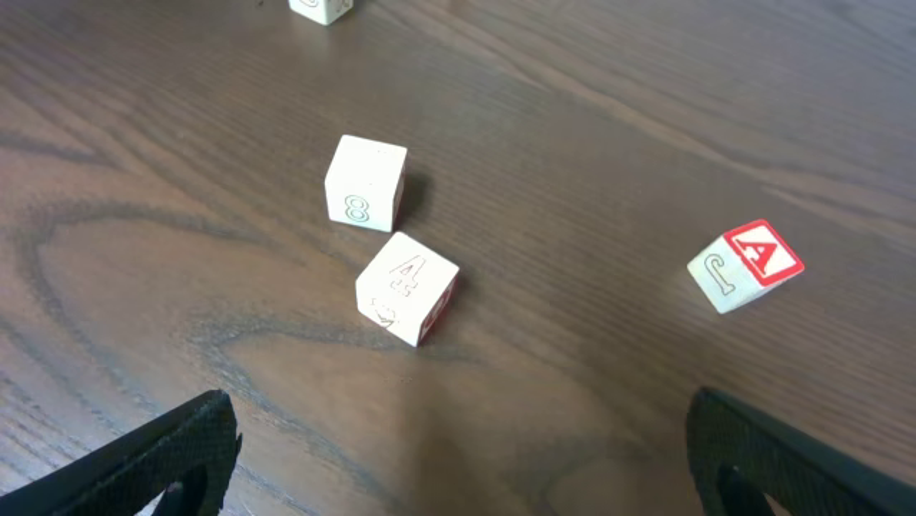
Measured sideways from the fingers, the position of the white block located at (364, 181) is 38 mm left.
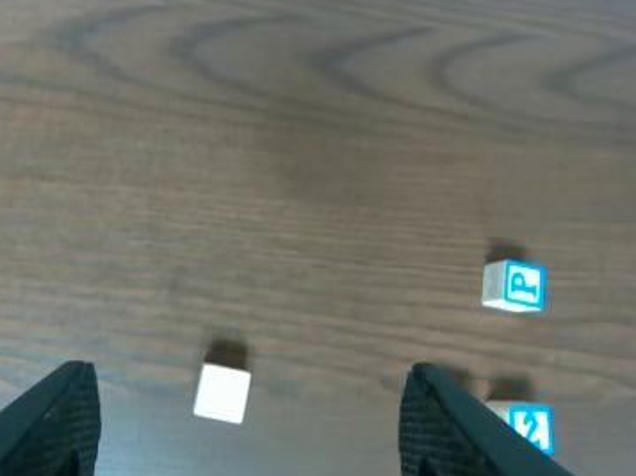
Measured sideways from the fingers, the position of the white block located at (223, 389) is 13 mm left.
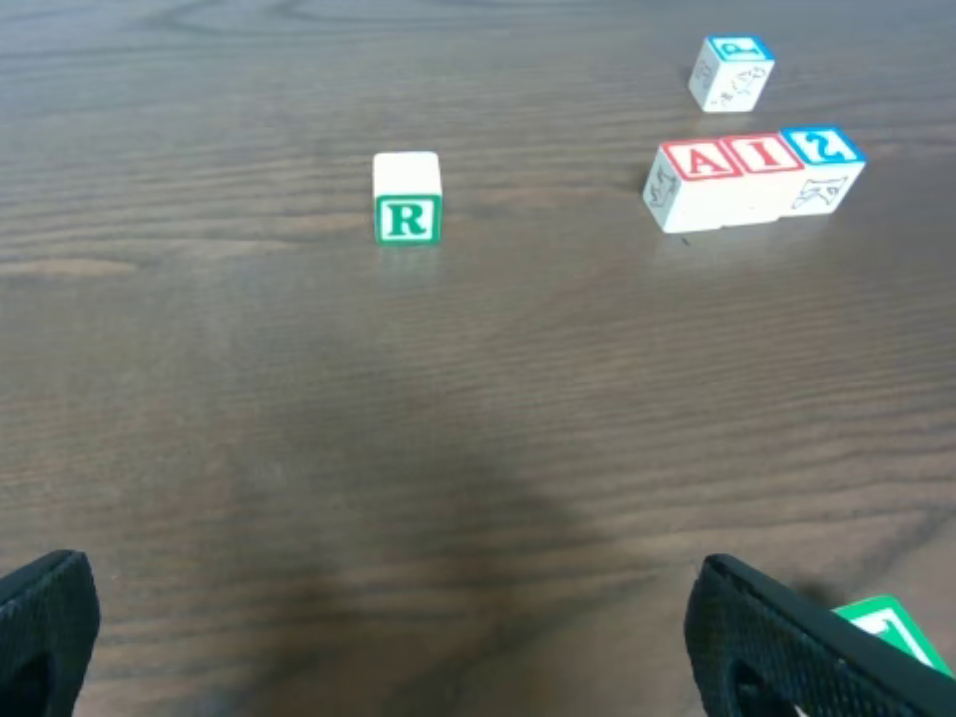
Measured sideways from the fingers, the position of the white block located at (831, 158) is 204 mm right.
